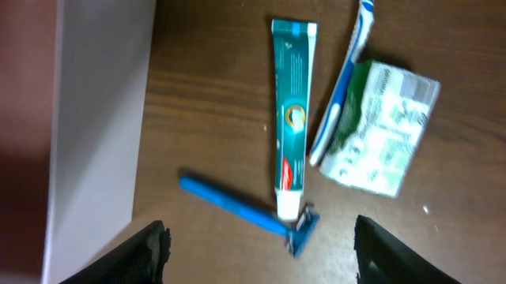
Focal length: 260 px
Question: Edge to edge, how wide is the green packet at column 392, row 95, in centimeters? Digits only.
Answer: 5.4

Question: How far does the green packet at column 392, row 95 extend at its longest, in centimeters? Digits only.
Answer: 8.4

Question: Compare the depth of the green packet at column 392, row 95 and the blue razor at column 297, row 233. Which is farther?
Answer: blue razor

